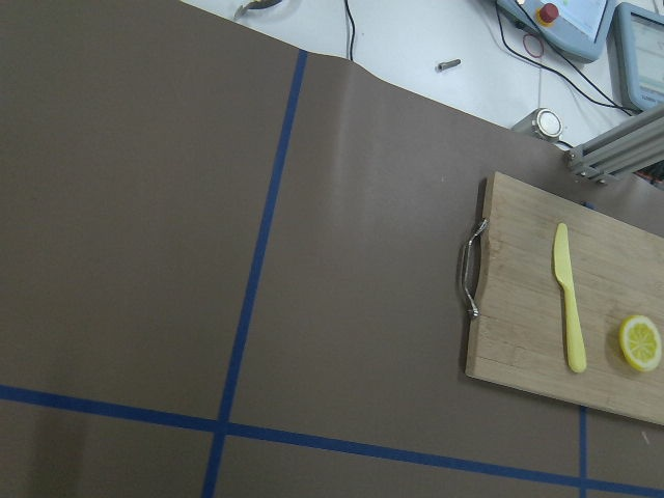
Question: Seen from the camera, which is farther off, pixel (34, 236) or pixel (494, 422)?
Answer: Probably pixel (494, 422).

Question: What's the straight distance from pixel (144, 148) over to pixel (34, 236)?
Answer: Roughly 0.122 m in a straight line.

Question: How far away does pixel (144, 148) sit from the point where this was shot?
Answer: The depth is 0.453 m.

